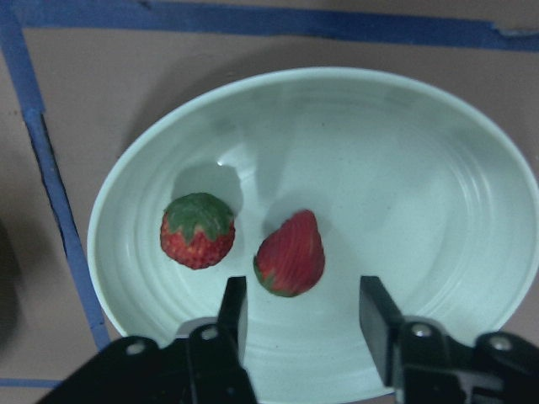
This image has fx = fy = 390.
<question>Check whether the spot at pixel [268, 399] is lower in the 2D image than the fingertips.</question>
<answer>Yep.</answer>
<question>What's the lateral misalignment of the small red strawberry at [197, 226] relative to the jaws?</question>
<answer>About 4.2 cm to the left, I think.</answer>
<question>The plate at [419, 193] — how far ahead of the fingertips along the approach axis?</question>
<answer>Something like 2.2 cm.</answer>
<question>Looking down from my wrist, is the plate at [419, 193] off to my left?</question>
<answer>Nope</answer>
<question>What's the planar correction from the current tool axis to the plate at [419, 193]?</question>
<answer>It's 5.1 cm to the right and 3.8 cm up in the gripper's frame.</answer>
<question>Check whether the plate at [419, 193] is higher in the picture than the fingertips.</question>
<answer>Yep.</answer>
